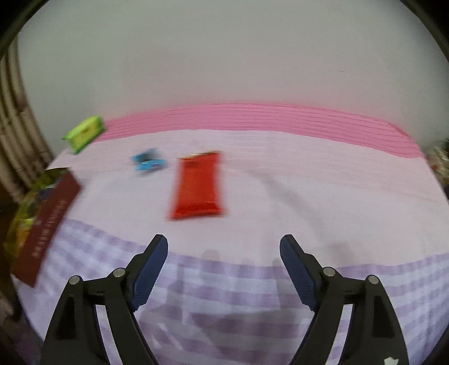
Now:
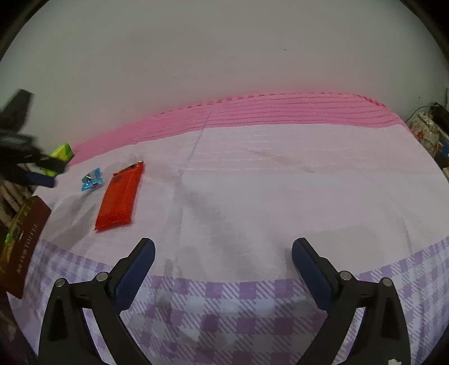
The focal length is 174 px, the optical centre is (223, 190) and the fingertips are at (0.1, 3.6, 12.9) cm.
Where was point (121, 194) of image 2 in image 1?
[205, 182]
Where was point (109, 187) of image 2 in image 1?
[181, 172]
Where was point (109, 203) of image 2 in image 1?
[192, 190]
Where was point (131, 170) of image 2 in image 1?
[208, 157]
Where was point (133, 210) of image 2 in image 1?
[223, 202]
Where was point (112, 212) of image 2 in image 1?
[200, 201]
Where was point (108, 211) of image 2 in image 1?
[193, 199]
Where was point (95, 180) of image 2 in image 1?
[154, 160]
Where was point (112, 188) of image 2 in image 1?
[189, 173]
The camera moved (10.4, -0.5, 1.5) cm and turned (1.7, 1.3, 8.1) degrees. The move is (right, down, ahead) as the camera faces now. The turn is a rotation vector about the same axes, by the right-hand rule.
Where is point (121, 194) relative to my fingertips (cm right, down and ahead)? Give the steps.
In image 1: (205, 182)
Lens distortion: too large to triangulate
Estimated depth: about 19.3 cm
Right of the camera: about -13.0 cm
Down from the camera: about 0.5 cm
Offset = (right, down, depth) - fingertips = (-13.0, 0.5, 19.3) - (0.1, 3.6, 12.9) = (-13.1, -3.1, 6.4) cm
If I closed now, would that point be between the fingertips? no
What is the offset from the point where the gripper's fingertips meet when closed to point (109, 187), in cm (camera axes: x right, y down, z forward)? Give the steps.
In image 1: (181, 172)
Lens distortion: too large to triangulate
Estimated depth: about 21.1 cm
Right of the camera: about -16.6 cm
Down from the camera: about -0.5 cm
Offset = (right, down, depth) - fingertips = (-16.6, -0.5, 21.1) - (0.1, 3.6, 12.9) = (-16.7, -4.1, 8.2) cm
If I closed now, would that point be between the fingertips? no
